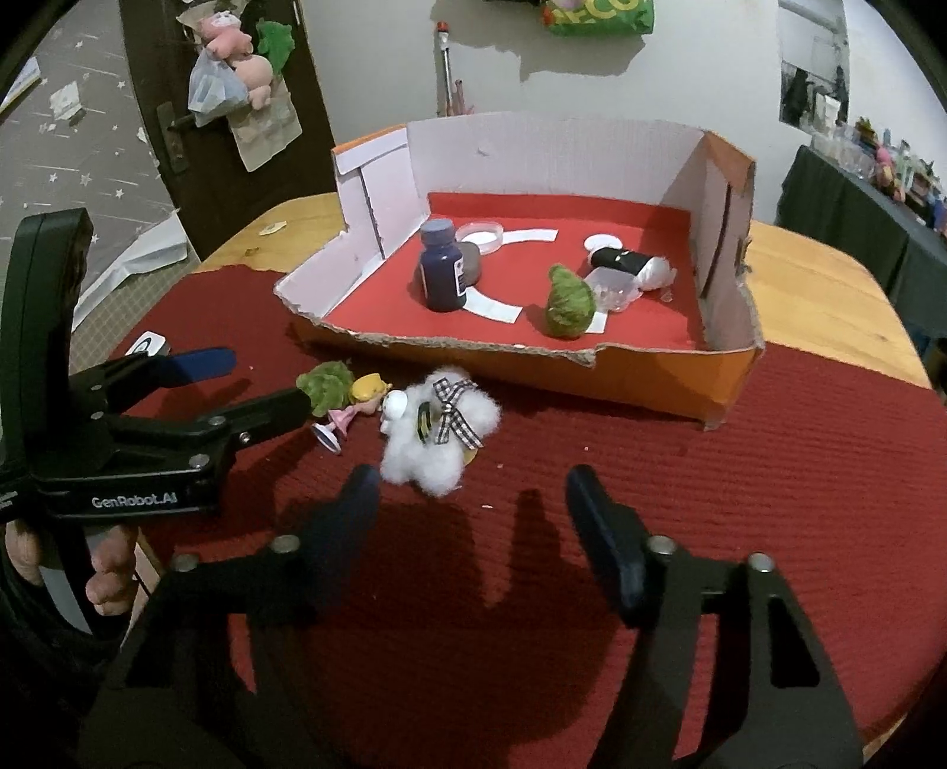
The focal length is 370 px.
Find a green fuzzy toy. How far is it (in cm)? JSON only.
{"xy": [570, 305], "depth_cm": 18.7}
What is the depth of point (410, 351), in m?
0.173
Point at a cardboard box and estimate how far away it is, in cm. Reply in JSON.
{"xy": [685, 172], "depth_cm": 22.8}
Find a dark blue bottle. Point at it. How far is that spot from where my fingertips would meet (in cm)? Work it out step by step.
Where the fingertips would meet: pixel (473, 478), depth: about 12.9 cm
Dark blue bottle: pixel (442, 260), depth: about 21.6 cm
Ahead = object depth - fingertip depth = 21.6 - 12.9 = 8.7 cm
Right of the fingertips: about -1.9 cm
Down from the fingertips: about -10.8 cm
Total distance = sqrt(ahead^2 + right^2 + down^2) = sqrt(8.7^2 + (-1.9)^2 + (-10.8)^2) = 14.0 cm
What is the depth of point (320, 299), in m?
0.254
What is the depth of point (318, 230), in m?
0.423
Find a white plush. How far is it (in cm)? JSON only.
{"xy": [432, 465], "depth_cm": 13.9}
